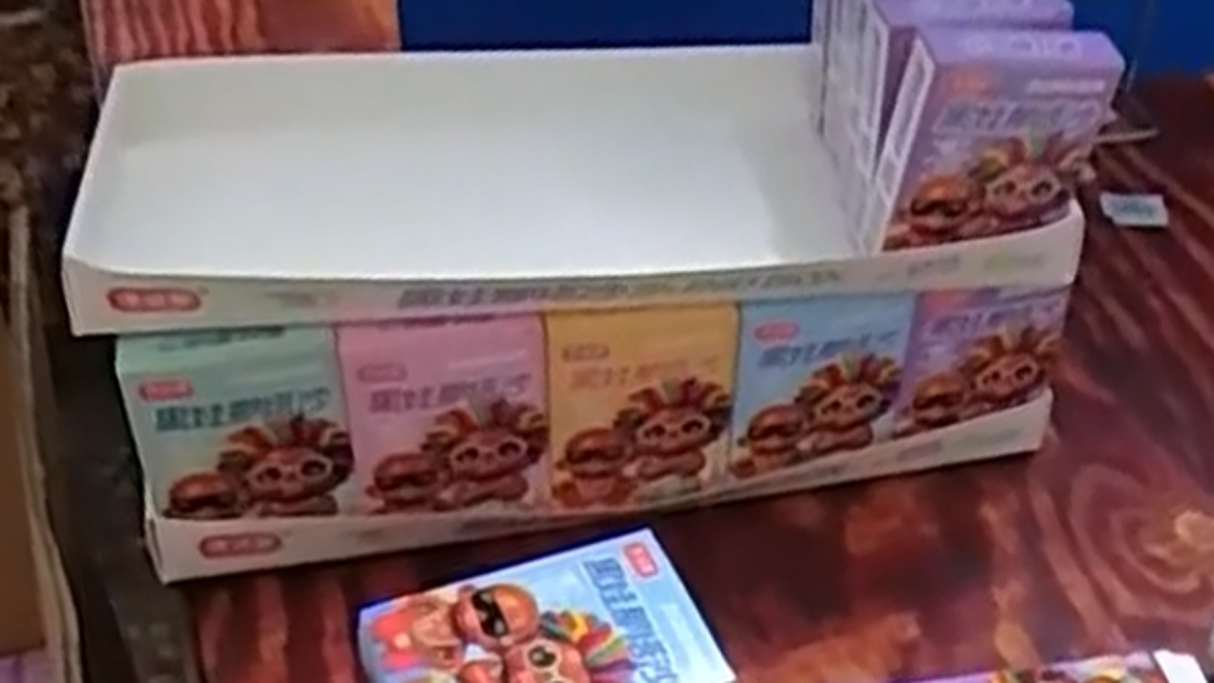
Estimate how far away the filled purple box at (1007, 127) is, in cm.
49.9
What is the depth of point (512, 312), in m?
0.515
